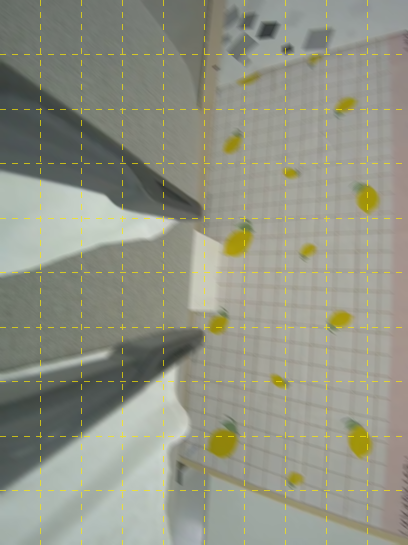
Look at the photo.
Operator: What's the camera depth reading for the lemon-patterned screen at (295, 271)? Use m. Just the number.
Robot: 0.782
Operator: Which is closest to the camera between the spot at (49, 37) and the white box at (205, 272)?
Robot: spot at (49, 37)
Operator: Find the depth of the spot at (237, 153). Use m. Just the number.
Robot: 0.924
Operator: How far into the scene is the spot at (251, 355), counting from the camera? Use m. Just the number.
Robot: 0.816
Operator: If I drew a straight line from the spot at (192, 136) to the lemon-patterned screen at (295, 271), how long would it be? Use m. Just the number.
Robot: 0.523
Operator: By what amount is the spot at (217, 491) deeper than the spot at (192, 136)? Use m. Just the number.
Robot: 0.636
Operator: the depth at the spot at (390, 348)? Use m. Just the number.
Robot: 0.647
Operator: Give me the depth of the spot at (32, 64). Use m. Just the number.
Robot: 0.179
